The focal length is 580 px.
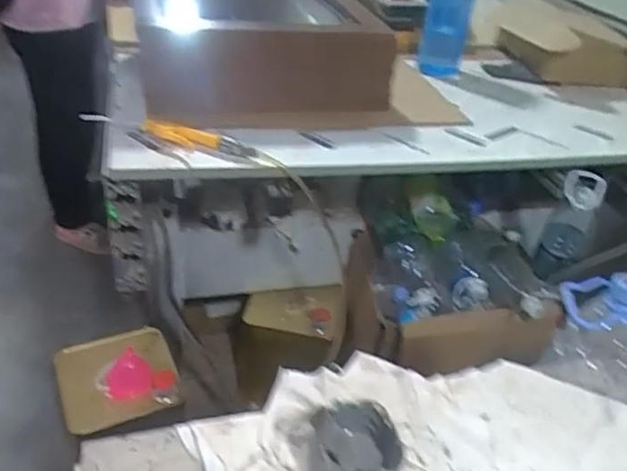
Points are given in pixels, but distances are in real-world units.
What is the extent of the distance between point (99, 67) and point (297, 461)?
148.5 centimetres

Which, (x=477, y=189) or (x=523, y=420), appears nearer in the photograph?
(x=523, y=420)

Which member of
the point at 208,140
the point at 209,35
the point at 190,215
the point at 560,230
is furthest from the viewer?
the point at 190,215

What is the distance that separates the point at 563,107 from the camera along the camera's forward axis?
4.198ft

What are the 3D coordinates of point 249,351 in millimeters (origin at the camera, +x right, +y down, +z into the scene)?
(-177, 323, 1623)

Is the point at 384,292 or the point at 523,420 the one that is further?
the point at 384,292

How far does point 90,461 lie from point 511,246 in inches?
46.11

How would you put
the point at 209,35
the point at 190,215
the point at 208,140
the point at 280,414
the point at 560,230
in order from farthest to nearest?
the point at 190,215, the point at 560,230, the point at 209,35, the point at 208,140, the point at 280,414

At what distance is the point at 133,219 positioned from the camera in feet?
3.340

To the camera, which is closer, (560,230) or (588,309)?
(588,309)

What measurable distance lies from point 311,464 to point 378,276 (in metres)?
1.028

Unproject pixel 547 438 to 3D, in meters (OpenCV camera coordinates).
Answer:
(0.209, 0.180, 0.516)

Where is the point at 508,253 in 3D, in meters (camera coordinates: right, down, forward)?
(0.478, 0.045, 1.417)

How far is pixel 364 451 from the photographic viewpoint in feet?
1.522

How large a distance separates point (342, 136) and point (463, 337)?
0.548 m

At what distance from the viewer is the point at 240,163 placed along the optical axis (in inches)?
38.39

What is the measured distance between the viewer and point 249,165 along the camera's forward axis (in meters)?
0.969

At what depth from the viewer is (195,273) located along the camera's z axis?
4.875ft

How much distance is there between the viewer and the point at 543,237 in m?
1.318

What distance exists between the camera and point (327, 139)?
1.071 meters

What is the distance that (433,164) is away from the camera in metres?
1.036

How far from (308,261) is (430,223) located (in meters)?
0.362

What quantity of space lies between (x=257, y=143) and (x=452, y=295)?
0.567 metres
